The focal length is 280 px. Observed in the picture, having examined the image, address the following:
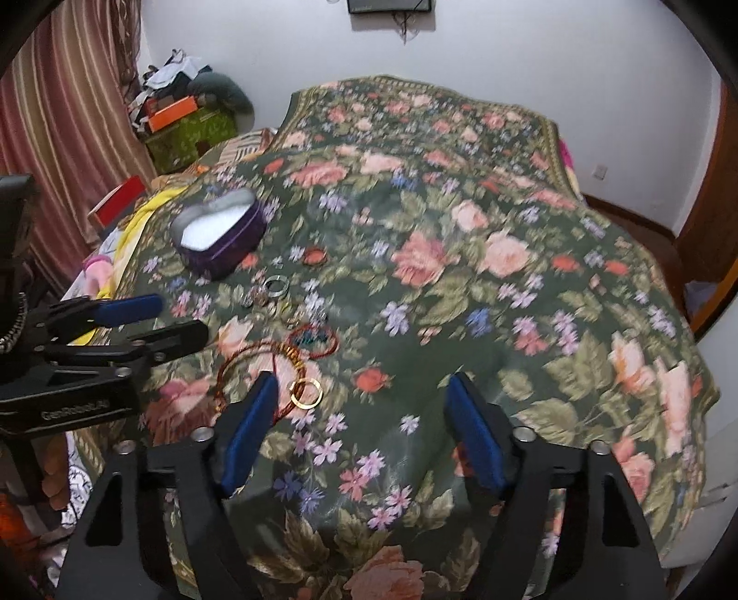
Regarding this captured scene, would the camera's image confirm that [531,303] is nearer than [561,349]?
No

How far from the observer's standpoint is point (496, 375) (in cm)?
12.1

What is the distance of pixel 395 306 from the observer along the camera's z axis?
8.04 inches

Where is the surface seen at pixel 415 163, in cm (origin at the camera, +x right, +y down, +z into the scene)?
(7.1, -18.0, 32.5)

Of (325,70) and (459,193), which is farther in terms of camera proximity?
(325,70)

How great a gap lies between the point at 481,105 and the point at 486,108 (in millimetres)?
21

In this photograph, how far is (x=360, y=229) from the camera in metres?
0.248

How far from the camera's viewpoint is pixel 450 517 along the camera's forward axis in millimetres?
83

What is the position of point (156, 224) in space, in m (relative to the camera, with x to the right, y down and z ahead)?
(-0.273, -0.109, 0.301)

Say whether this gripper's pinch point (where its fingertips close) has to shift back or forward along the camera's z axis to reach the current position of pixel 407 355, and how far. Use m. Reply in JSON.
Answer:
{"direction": "forward", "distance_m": 0.040}

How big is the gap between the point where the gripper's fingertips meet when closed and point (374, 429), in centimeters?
3.0

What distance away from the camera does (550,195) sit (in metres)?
0.234

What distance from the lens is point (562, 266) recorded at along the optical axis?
6.07 inches

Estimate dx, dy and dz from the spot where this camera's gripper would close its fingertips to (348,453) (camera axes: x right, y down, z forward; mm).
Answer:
(-7, 38, 0)

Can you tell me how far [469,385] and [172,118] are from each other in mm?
1727

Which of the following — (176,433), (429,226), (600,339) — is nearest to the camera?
(600,339)

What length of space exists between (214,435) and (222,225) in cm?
23.1

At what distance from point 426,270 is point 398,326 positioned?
0.189 feet

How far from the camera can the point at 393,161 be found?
12.10 inches

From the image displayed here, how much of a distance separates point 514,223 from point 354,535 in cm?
24.0

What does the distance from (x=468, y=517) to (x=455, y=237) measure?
0.210m

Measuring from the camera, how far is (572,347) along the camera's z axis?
111mm

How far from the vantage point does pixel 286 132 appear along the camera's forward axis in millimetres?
564

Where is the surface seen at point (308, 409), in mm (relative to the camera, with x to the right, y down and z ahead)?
(-30, 60, 157)

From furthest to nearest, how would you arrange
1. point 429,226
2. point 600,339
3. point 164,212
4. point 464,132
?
point 464,132 → point 164,212 → point 429,226 → point 600,339

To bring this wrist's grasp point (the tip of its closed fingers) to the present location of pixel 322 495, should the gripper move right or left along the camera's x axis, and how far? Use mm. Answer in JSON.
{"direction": "left", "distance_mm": 19}

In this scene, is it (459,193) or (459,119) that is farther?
(459,119)
